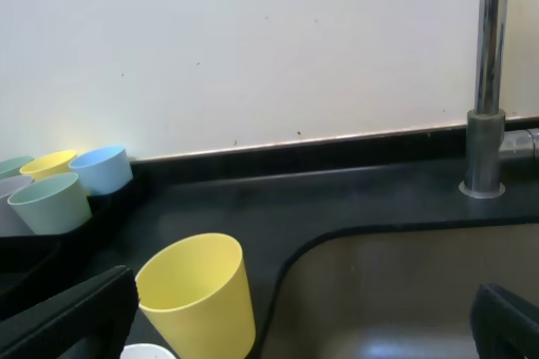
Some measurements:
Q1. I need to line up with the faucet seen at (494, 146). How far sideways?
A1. Right: 20 cm

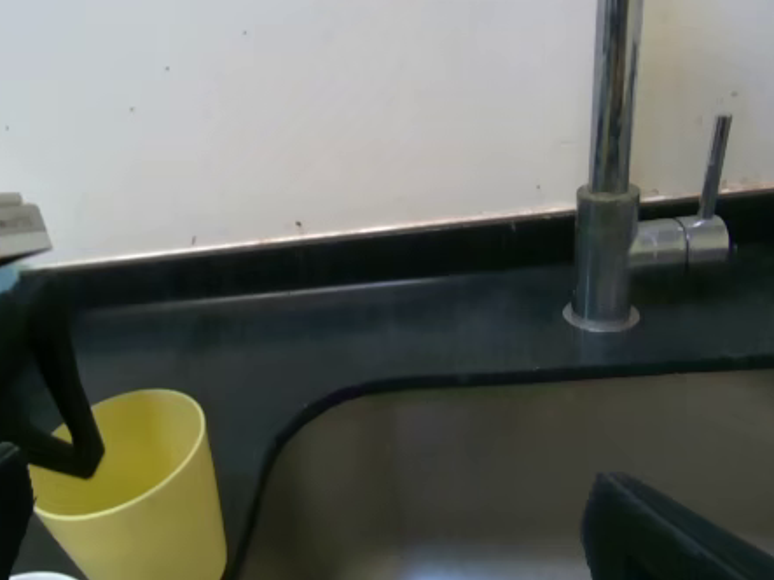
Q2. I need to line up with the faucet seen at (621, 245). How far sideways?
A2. Right: 20 cm

